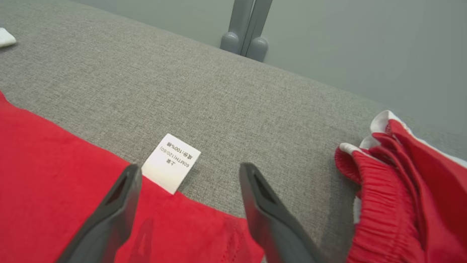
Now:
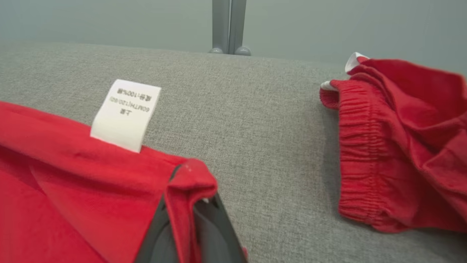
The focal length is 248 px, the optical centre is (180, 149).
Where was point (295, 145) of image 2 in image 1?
[293, 216]
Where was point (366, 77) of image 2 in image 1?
[397, 166]
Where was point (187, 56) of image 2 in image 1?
[196, 55]
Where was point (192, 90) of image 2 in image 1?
[191, 109]
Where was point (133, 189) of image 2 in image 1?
hidden
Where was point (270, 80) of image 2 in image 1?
[284, 113]
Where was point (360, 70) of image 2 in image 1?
[390, 147]
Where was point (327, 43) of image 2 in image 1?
[352, 54]
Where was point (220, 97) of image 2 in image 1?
[221, 127]
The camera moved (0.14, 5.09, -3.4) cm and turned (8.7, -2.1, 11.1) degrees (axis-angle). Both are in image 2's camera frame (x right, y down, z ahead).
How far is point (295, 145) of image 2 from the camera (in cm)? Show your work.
In image 1: (293, 216)
Lens distortion: small
Without the rotation = (293, 216) rotated by (-8.7, 2.1, -11.1) degrees = (325, 234)
Disparity in y = 234 - 145 = 89 px
Pixels from centre = 234 - 149 = 85 px
Depth = (focal length * move down - pixels from centre * move ahead) / disparity = (248 * 5.09 - 85 * (-3.4)) / 89 = (1262.32 - (-289)) / 89 = 1551.32 / 89 = 17.4 cm
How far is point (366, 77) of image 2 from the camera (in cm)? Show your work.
In image 1: (397, 166)
Lens distortion: too large to triangulate
Depth by eye: about 15.4 cm
